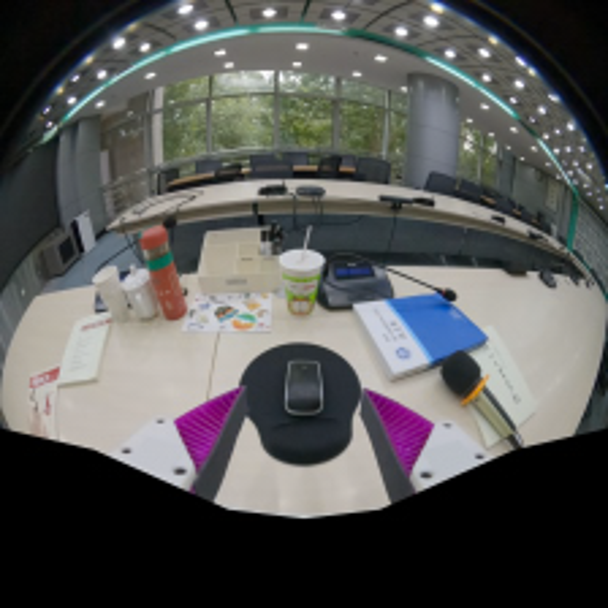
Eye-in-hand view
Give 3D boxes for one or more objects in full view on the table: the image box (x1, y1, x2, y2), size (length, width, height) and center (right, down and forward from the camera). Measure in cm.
black mouse pad: [242, 342, 361, 464]; [22.9, 19.3, 1.5]; [0.2, 15.3, 37.5] cm

